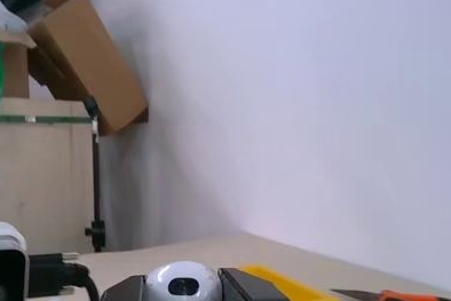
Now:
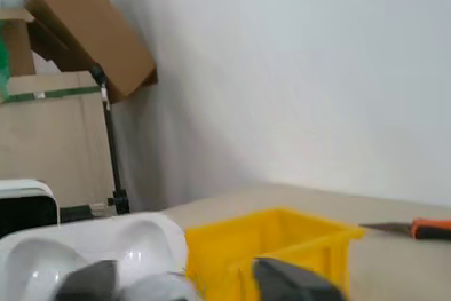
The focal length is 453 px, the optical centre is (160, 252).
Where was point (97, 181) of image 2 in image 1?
[77, 210]
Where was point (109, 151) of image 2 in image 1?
[92, 182]
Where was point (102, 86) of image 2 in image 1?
[94, 119]
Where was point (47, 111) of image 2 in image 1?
[36, 135]
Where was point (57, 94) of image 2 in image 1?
[48, 120]
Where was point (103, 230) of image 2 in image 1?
moved
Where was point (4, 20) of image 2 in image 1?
[5, 42]
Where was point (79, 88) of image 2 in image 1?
[71, 117]
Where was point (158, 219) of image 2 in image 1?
moved
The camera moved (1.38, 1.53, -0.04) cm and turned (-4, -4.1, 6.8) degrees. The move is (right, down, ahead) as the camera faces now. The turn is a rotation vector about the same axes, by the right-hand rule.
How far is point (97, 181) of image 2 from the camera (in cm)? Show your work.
In image 1: (77, 210)
Lens distortion: small
Without the rotation = (77, 210) rotated by (4, 4.1, -6.8) degrees = (103, 187)
Shift in x = 103 - 97 = 6 px, too small to triangulate
Depth ≈ 110.4 cm
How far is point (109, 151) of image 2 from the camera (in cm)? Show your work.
In image 1: (92, 182)
Lens distortion: small
Without the rotation = (92, 182) rotated by (4, 4.1, -6.8) degrees = (114, 157)
Shift in y = 157 - 151 = 6 px, too small to triangulate
Depth ≈ 110.8 cm
